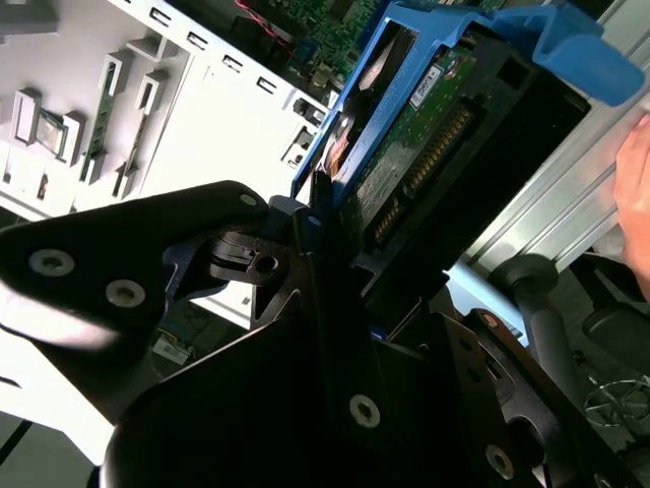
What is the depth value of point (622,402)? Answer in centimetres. 157.3 centimetres.
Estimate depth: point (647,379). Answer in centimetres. 152.0 centimetres.
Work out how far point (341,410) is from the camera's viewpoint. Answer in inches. 2.6 inches.
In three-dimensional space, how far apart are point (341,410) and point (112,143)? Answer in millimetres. 449 millimetres.
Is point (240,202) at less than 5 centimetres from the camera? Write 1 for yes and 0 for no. 0
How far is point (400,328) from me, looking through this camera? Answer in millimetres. 121 millimetres.
